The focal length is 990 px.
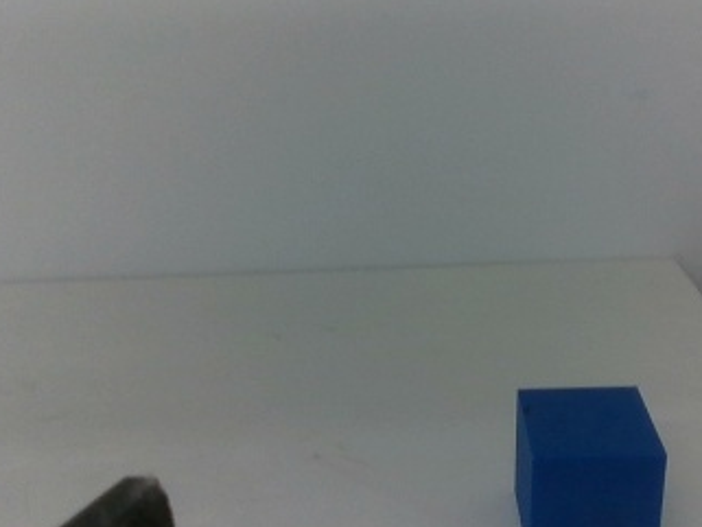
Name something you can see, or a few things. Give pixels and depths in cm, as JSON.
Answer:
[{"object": "blue cube", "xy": [589, 477], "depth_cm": 35.8}]

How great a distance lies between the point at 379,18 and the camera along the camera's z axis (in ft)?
1.986

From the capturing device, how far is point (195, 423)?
0.492m

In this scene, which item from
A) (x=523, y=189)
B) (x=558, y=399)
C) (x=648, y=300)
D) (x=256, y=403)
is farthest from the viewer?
(x=523, y=189)

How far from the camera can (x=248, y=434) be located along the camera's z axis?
18.91 inches

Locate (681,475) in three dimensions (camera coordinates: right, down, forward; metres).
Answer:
(0.146, 0.094, 0.427)

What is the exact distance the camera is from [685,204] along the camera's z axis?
0.648 m

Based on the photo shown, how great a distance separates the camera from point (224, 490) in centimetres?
43.7

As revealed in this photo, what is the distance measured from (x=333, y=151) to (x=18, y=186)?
0.666 feet

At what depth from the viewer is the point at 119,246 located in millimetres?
665

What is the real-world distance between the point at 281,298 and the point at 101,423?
16.4 centimetres

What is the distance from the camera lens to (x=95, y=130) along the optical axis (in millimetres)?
636

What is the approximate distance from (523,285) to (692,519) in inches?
9.84

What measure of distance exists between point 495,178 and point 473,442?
23.2 cm

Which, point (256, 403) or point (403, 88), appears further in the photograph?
point (403, 88)

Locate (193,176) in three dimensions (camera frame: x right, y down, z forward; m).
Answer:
(-0.101, -0.056, 0.646)

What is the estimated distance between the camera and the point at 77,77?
0.624 metres
